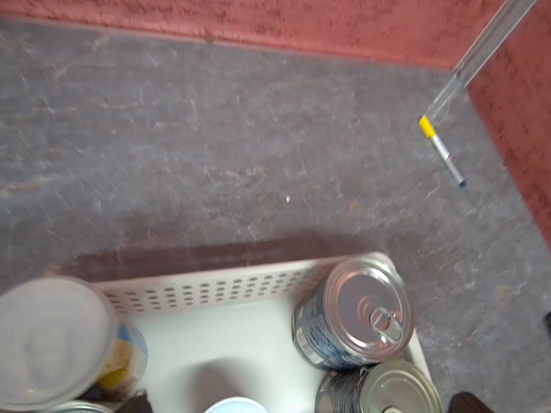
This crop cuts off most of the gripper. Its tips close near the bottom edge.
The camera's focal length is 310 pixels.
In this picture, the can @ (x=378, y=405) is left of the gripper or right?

Right

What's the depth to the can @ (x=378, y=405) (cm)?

24.2 cm

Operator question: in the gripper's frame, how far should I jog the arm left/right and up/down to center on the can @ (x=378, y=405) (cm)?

6.1 cm right / 13.3 cm down

